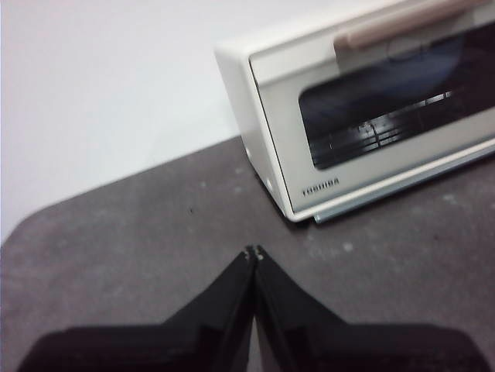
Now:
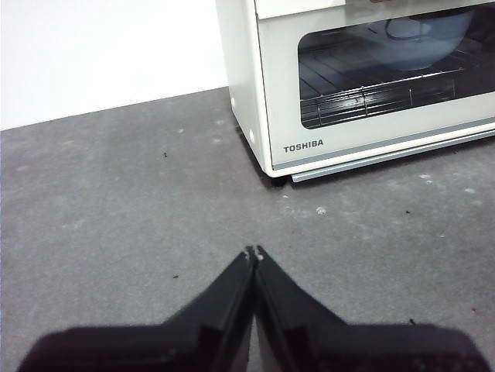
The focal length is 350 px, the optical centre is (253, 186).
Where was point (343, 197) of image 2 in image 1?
[369, 230]
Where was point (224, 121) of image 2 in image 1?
[243, 169]
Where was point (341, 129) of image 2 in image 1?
[355, 165]
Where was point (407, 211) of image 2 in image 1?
[435, 237]
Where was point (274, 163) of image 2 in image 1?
[294, 207]
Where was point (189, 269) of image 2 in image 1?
hidden
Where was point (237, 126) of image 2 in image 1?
[255, 173]
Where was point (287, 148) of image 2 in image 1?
[304, 190]
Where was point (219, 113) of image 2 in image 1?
[237, 162]
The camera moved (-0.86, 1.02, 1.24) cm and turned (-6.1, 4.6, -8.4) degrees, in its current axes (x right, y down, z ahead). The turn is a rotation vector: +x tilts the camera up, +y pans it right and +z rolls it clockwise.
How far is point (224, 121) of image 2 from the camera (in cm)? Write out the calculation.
Same point in image 1: (243, 169)
Lens distortion: small
Corrected for the turn = (243, 169) rotated by (6.1, -4.6, 8.4) degrees = (220, 128)
Shift in y = 128 - 121 = 7 px, too small to triangulate
Depth ≈ 58.0 cm
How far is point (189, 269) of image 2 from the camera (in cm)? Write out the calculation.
Same point in image 1: hidden, so can't triangulate
Depth ≈ 30.1 cm
